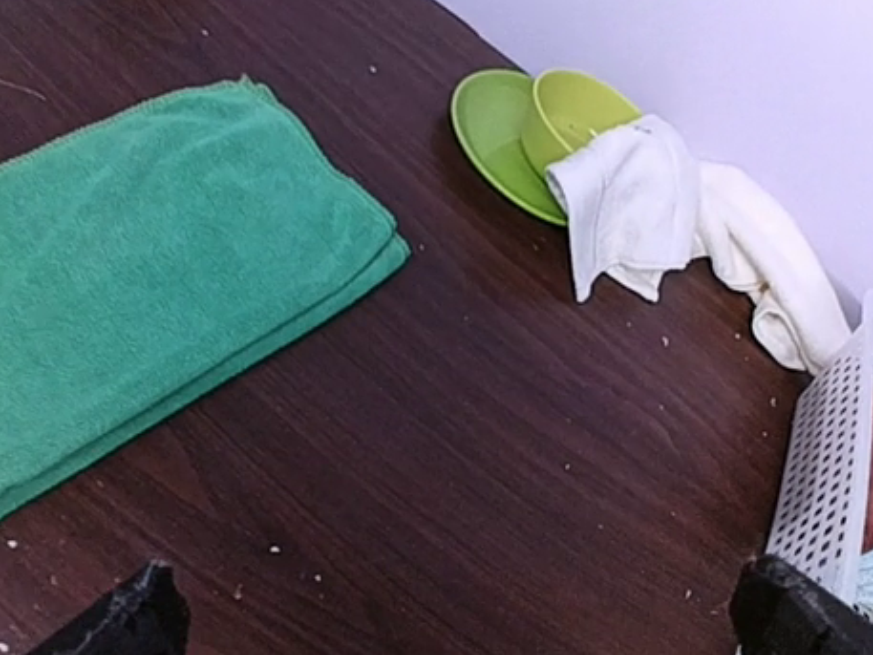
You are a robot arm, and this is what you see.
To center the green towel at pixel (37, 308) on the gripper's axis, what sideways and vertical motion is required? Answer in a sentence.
Shift 18.0 centimeters left and 2.7 centimeters down.
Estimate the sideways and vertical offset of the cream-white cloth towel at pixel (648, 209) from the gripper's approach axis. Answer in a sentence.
Go 12.3 centimeters right and 4.4 centimeters down.
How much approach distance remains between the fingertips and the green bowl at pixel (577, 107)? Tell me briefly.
The green bowl at pixel (577, 107): 41.6 centimeters.
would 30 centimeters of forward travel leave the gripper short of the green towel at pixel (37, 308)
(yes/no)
no
